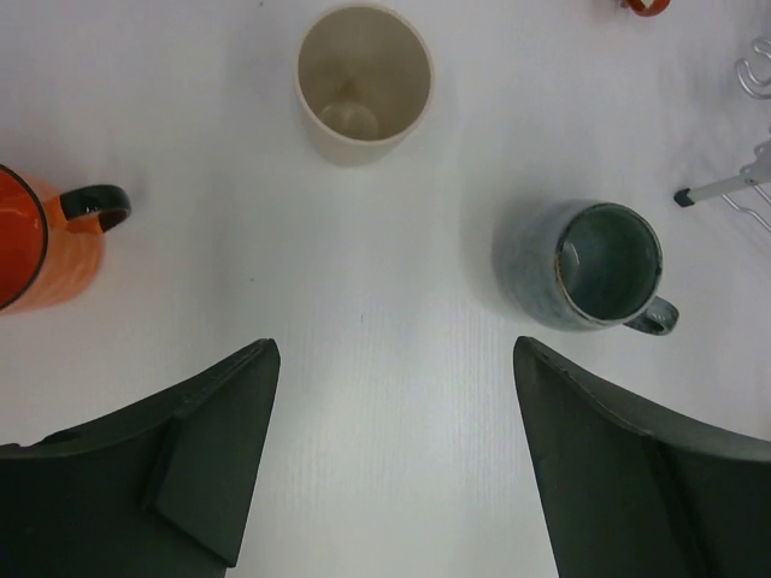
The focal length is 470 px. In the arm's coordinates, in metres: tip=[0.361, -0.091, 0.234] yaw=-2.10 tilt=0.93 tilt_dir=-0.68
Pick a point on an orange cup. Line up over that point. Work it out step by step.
Orange cup: pixel (52, 241)
Spot straight below the gripper: (344, 327)
Gap right in the image ≈ -0.162 m
Gap up in the image ≈ 0.050 m
Image right, in the arm's axes = (cos(yaw), sin(yaw)) = (cos(-2.10), sin(-2.10)) = (-0.505, -0.863)
Image up, in the arm's axes = (-sin(yaw), cos(yaw)) = (0.863, -0.505)
Move = gap right × image right + gap up × image up = -0.162 × (-0.505, -0.863) + 0.050 × (0.863, -0.505) = (0.125, 0.115) m
Target = tip + move = (0.361, -0.091) + (0.125, 0.115) = (0.486, 0.024) m
Distance to move = √(0.125² + 0.115²) = 0.170 m
Lined up already (within 0.02 m)? 0.170 ≥ 0.02, so no
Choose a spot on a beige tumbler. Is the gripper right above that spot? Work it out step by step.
Beige tumbler: pixel (365, 69)
Spot straight below the gripper: (344, 327)
Gap right in the image ≈ 0.009 m
Gap up in the image ≈ 0.174 m
Image right, in the arm's axes = (cos(yaw), sin(yaw)) = (cos(-2.10), sin(-2.10)) = (-0.505, -0.863)
Image up, in the arm's axes = (-sin(yaw), cos(yaw)) = (0.863, -0.505)
Move = gap right × image right + gap up × image up = 0.009 × (-0.505, -0.863) + 0.174 × (0.863, -0.505) = (0.146, -0.096) m
Target = tip + move = (0.361, -0.091) + (0.146, -0.096) = (0.507, -0.187) m
Distance to move = √(0.146² + (-0.096)²) = 0.175 m
Lined up (within 0.02 m)? 0.175 ≥ 0.02, so no
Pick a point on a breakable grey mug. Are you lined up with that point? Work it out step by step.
Breakable grey mug: pixel (580, 265)
Spot straight below the gripper: (344, 327)
Gap right in the image ≈ 0.186 m
Gap up in the image ≈ 0.049 m
Image right, in the arm's axes = (cos(yaw), sin(yaw)) = (cos(-2.10), sin(-2.10)) = (-0.505, -0.863)
Image up, in the arm's axes = (-sin(yaw), cos(yaw)) = (0.863, -0.505)
Move = gap right × image right + gap up × image up = 0.186 × (-0.505, -0.863) + 0.049 × (0.863, -0.505) = (-0.052, -0.185) m
Target = tip + move = (0.361, -0.091) + (-0.052, -0.185) = (0.309, -0.276) m
Distance to move = √((-0.052)² + (-0.185)²) = 0.192 m
Lined up (within 0.02 m)? 0.192 ≥ 0.02, so no
